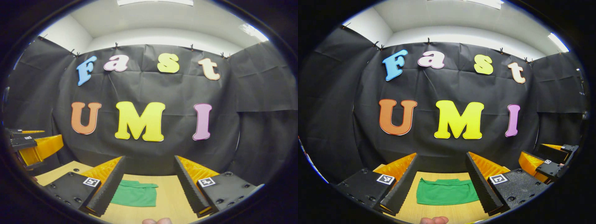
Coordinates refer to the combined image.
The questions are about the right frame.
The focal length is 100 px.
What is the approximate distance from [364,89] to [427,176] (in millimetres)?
908

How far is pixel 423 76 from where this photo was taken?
68.3 centimetres

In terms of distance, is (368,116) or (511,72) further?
(511,72)

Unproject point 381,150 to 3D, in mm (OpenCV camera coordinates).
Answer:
(-497, 337, 585)

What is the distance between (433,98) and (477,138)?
1.482ft

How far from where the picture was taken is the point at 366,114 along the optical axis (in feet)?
1.88

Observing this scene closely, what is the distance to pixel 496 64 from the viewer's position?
75.7 centimetres

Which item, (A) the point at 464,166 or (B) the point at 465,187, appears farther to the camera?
(A) the point at 464,166

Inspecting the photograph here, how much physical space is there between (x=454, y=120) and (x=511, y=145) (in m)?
0.56

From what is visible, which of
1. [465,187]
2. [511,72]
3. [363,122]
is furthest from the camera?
[511,72]

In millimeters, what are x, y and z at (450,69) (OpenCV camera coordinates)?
(27, -378, 715)

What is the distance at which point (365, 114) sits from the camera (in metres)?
0.57

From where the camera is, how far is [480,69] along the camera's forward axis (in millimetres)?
743

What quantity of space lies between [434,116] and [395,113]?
0.29m

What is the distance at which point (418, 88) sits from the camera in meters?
0.68

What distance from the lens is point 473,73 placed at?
728mm

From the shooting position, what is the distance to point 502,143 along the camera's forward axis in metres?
0.66
